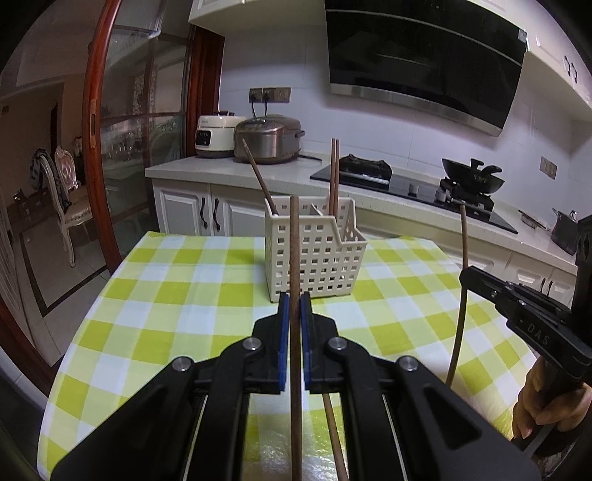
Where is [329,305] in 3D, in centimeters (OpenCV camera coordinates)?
(5.4, 10.0, 35.7)

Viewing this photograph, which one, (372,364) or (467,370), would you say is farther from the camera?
(467,370)

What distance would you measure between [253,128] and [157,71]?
2.457ft

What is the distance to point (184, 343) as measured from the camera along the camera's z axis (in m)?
0.260

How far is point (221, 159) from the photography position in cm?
103.7

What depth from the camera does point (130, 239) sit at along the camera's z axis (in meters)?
1.025

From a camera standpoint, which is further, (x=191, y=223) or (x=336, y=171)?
(x=191, y=223)

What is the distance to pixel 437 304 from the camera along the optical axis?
0.365 m

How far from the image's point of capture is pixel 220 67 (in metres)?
1.074

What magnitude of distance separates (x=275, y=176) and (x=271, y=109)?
26.79 inches

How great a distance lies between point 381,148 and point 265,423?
1197 mm

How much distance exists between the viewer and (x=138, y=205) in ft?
3.413

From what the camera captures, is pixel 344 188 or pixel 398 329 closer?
pixel 398 329

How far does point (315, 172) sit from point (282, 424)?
79.4 cm

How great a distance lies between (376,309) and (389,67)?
0.984 m

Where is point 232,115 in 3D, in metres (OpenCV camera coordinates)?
(-0.334, -0.679, 1.041)

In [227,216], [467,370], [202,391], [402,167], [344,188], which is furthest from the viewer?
[402,167]

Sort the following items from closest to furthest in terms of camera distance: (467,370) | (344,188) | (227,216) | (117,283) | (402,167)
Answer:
(467,370) → (117,283) → (344,188) → (227,216) → (402,167)

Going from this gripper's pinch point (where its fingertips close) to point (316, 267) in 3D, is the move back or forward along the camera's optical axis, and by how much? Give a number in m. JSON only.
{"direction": "forward", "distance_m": 0.201}

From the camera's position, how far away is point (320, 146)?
45.39 inches

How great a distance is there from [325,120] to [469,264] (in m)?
0.962

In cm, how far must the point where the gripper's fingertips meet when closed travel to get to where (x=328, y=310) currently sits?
23.3

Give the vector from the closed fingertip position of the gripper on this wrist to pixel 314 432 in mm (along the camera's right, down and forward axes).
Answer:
(20, 161, 46)

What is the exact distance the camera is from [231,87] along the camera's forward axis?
1135 millimetres

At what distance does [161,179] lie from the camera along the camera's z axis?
0.874 metres

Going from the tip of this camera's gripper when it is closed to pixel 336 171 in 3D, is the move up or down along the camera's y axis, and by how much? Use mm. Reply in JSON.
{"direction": "up", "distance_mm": 148}

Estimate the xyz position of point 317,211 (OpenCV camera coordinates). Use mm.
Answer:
(35, -50, 354)
